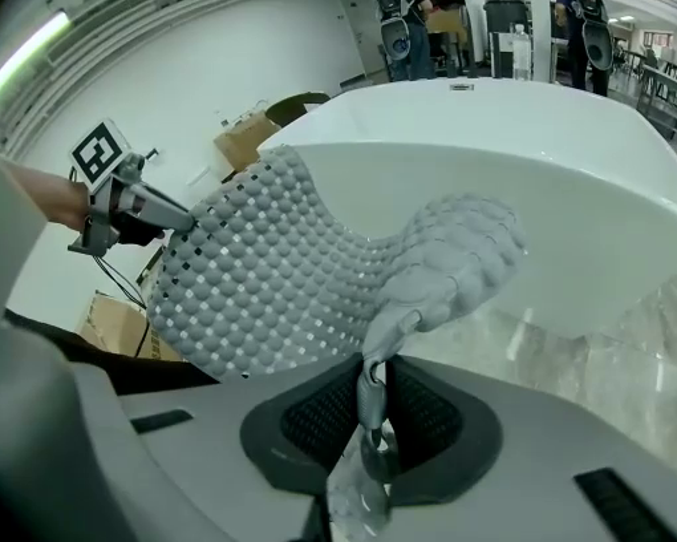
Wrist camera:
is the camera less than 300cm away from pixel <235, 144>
yes
